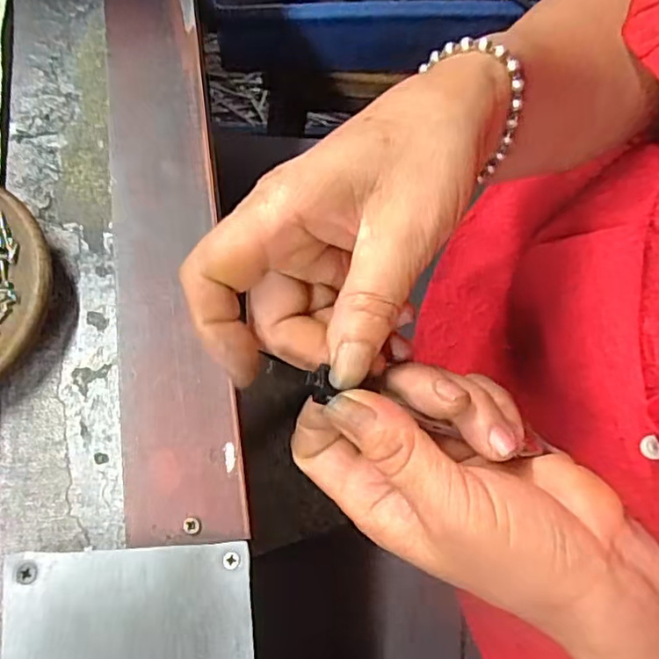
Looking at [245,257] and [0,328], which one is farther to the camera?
[0,328]

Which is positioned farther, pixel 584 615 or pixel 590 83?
pixel 590 83

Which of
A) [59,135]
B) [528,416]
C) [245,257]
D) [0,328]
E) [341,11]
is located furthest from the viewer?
[341,11]

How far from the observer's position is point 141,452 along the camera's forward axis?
0.803 feet

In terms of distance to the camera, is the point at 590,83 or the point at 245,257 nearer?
the point at 245,257

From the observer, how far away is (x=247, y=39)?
0.503 metres

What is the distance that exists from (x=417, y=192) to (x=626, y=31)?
0.583 feet

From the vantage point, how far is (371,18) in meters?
0.502

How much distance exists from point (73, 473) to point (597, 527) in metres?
0.203

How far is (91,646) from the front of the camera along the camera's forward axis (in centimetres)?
21.2

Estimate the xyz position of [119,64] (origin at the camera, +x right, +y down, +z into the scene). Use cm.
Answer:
(-11.2, -13.9, 31.8)

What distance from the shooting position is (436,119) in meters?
0.212

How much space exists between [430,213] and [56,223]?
17.9cm

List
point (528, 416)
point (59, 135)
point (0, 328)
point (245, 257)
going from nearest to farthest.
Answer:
point (245, 257) < point (0, 328) < point (59, 135) < point (528, 416)

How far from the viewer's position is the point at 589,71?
29.5cm

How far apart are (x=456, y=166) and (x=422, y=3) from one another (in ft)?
1.152

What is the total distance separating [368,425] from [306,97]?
445 mm

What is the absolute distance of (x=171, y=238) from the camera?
0.281m

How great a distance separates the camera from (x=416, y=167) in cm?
20.7

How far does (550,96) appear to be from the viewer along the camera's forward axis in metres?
0.288

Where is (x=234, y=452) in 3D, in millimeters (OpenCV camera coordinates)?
(-41, 53, 250)

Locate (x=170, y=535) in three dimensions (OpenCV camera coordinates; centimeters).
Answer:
(-6.5, 8.4, 23.4)

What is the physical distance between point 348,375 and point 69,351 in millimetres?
132
